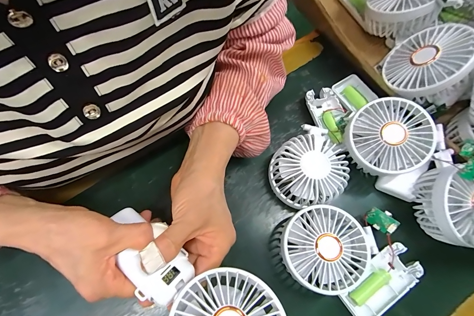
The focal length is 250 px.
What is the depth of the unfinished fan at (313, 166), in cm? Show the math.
Edge pixels: (303, 124), (303, 208)
Physical size ~ 10.0 cm
Apparent size = 208 - 124 = 84 px
Depth = focal length * physical size / apparent size = 250 * 10.0 / 84 = 29.8 cm
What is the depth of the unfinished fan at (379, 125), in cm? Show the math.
Edge pixels: (306, 94), (434, 152)
Physical size ~ 17.5 cm
Apparent size = sqrt((434 - 306)**2 + (152 - 94)**2) = 141 px
Depth = focal length * physical size / apparent size = 250 * 17.5 / 141 = 31.0 cm
